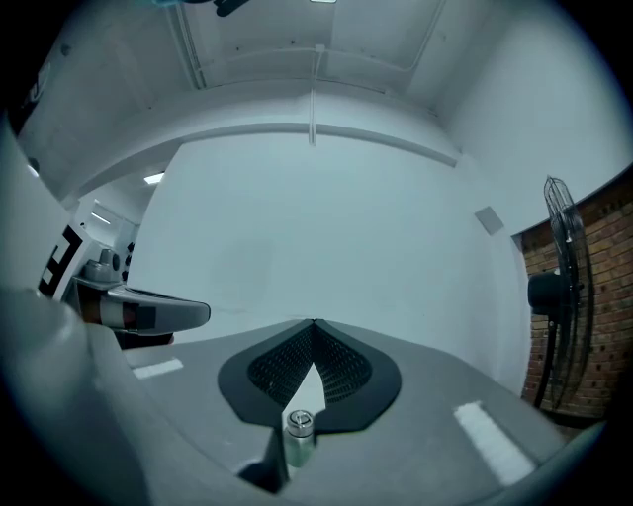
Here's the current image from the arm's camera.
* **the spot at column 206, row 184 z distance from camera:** 67.6 centimeters
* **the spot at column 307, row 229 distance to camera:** 63.7 centimeters
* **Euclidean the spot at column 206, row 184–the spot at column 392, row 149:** 120.8 centimeters
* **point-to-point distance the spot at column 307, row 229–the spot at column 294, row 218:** 7.7 centimeters
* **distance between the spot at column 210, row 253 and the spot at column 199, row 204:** 29.8 centimeters
